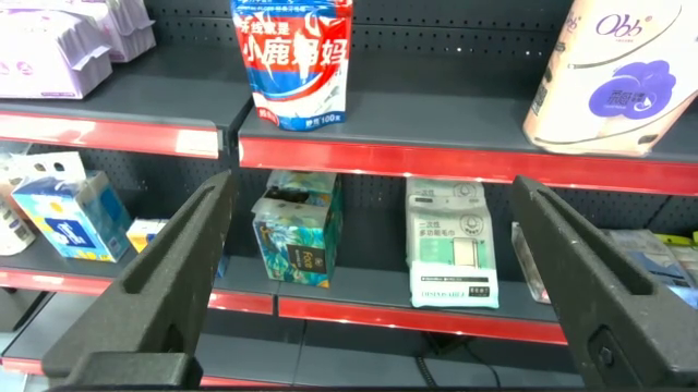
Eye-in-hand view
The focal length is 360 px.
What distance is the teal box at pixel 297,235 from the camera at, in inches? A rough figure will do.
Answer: Roughly 25 in.
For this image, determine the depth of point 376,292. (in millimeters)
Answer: I'd estimate 720 mm.
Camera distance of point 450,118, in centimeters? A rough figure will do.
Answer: The depth is 50 cm.
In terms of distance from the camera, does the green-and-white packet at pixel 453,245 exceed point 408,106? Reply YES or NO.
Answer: YES
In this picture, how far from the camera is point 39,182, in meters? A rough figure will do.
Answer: Estimated at 0.67 m.
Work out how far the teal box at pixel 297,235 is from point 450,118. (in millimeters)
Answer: Somewhere around 321 mm.
